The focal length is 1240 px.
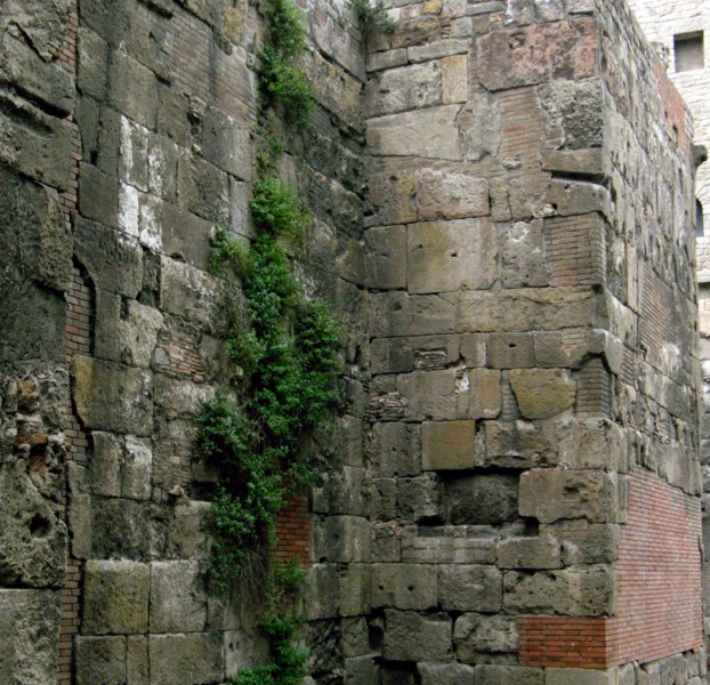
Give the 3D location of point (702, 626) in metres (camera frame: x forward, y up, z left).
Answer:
(10.75, -2.49, -3.05)

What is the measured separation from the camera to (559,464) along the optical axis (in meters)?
8.10

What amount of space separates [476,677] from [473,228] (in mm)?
3043

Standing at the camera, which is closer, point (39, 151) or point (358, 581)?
point (39, 151)

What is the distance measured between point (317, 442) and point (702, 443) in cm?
992

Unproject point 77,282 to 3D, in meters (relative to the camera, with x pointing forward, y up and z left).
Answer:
(6.01, 0.29, 1.34)

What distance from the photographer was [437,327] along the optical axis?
8.61m

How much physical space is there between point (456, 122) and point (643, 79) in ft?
6.75

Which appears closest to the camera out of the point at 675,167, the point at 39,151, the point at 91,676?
the point at 39,151

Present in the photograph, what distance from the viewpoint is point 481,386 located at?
839 centimetres

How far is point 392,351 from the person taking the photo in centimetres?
869

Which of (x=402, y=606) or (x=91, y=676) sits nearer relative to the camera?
(x=91, y=676)

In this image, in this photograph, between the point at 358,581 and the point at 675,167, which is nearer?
the point at 358,581

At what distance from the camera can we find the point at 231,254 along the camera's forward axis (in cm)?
722

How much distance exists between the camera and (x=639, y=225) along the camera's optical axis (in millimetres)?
9630

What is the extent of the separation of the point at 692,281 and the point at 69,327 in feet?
23.5

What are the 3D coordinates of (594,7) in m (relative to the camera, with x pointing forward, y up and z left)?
(8.62, 2.34, -1.67)

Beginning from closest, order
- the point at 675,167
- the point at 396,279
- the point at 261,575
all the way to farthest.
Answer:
the point at 261,575
the point at 396,279
the point at 675,167

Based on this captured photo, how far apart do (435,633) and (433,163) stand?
327 cm

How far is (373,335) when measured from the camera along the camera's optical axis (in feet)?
28.8

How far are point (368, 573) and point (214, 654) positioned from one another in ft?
6.20

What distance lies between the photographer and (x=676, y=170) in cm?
1107

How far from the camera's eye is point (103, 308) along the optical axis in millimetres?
6131
